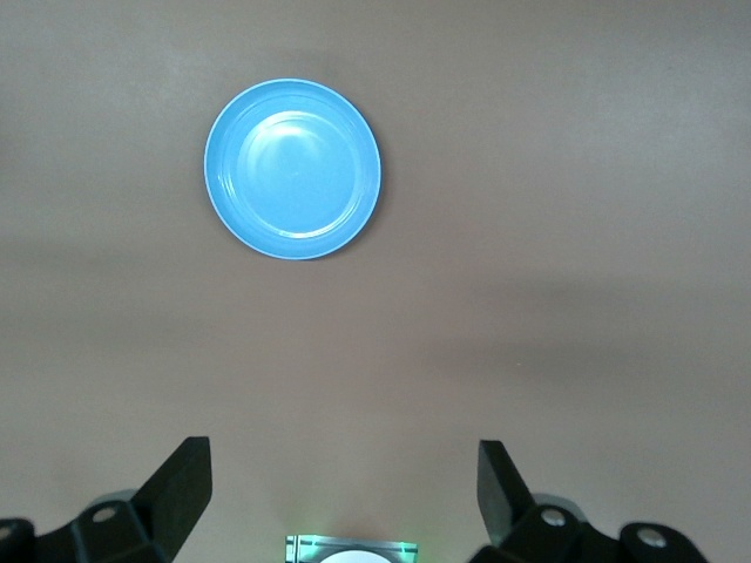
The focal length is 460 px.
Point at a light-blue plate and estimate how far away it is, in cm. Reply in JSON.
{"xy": [290, 161], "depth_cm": 52.2}
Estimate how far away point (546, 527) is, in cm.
10.0
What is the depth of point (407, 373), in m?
0.59
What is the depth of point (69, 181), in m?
0.54
